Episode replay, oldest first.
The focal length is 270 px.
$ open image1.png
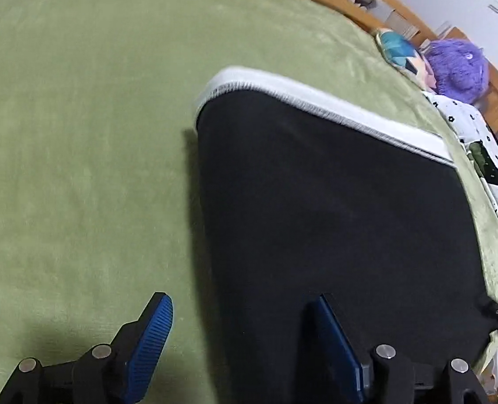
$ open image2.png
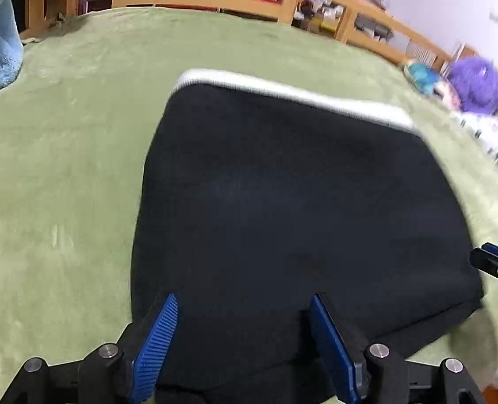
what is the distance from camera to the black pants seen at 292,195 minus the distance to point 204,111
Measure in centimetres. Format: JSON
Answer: {"estimate_cm": -3.0}
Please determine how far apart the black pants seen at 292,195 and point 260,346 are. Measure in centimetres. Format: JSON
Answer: {"estimate_cm": 11.1}
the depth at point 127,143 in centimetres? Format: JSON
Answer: {"estimate_cm": 26.8}
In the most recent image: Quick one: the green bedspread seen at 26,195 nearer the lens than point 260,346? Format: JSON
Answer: {"estimate": false}
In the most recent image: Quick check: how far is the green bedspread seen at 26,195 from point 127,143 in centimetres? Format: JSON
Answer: {"estimate_cm": 12.1}
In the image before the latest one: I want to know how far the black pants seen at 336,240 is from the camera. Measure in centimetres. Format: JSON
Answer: {"estimate_cm": 16.5}
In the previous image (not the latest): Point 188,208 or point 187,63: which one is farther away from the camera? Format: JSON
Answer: {"estimate": "point 187,63"}
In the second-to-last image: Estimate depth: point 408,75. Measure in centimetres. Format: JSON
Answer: {"estimate_cm": 83.5}
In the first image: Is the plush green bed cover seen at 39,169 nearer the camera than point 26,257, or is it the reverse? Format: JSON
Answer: {"estimate": "point 26,257"}
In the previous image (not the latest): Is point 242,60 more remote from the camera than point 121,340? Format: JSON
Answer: {"estimate": true}
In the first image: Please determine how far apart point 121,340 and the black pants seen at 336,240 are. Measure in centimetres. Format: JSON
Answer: {"estimate_cm": 13.5}
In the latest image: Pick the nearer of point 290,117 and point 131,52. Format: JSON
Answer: {"estimate": "point 290,117"}
